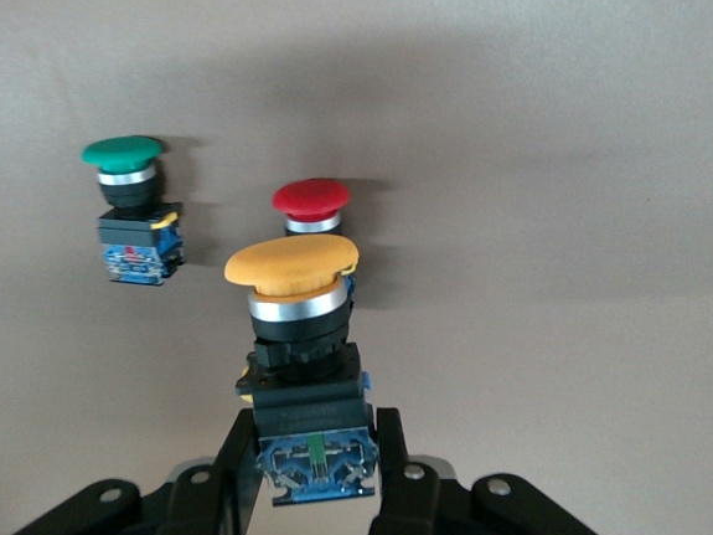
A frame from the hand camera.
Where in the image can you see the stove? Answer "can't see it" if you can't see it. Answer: can't see it
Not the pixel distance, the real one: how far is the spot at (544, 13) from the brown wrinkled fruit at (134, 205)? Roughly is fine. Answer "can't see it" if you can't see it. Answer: can't see it
